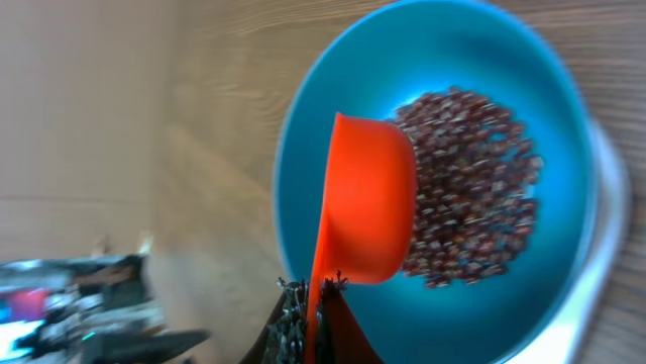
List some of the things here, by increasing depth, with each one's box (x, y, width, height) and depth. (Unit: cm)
1. white kitchen scale: [507, 121, 124, 243]; 15.8 cm
2. blue bowl: [275, 1, 322, 363]; 17.8 cm

